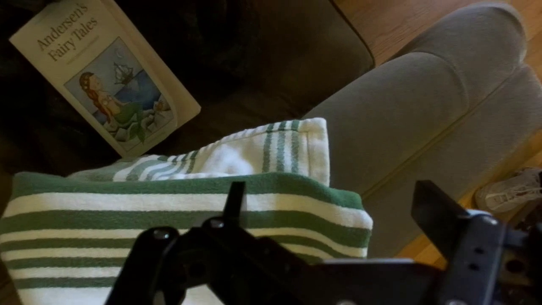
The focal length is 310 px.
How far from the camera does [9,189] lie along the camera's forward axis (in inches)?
15.44

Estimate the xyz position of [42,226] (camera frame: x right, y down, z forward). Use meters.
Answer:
(-0.147, 0.046, 0.198)

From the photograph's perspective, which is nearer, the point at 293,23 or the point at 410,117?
the point at 410,117

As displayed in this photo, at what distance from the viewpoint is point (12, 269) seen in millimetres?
196

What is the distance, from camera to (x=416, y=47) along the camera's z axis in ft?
1.070

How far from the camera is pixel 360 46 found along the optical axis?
57.1cm

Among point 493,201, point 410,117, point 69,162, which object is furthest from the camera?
point 493,201

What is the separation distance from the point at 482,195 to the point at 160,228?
1.263 meters

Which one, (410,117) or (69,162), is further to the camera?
(69,162)

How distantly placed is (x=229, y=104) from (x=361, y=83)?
255 mm

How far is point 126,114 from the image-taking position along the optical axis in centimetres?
40.2

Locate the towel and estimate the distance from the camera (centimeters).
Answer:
(76, 220), 19.8 centimeters

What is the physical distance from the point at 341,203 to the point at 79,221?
0.169 meters

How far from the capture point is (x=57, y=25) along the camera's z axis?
364 millimetres

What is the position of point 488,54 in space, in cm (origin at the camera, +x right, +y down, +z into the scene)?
(21.5, -10.0, 31.1)

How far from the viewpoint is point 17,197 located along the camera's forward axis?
0.689 ft

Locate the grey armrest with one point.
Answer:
[407,102]

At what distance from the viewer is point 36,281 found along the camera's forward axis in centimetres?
18.9

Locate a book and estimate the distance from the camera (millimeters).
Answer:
(118,76), 381 millimeters

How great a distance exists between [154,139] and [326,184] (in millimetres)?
263
